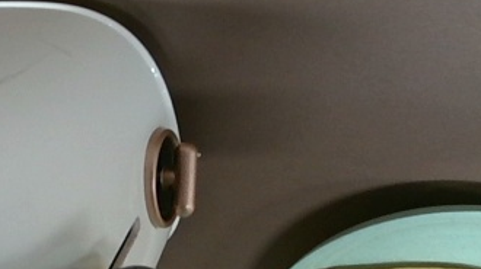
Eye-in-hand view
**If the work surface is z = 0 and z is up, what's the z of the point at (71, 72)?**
Its height is 5.8 centimetres.

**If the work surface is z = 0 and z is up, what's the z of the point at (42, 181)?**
Its height is 10.3 centimetres.

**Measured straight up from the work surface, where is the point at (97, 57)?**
It's 4.2 centimetres up.

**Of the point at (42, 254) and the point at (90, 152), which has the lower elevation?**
The point at (90, 152) is lower.

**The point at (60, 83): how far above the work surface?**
It's 6.6 centimetres up.

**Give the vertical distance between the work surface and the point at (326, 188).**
It's 0.0 centimetres up.

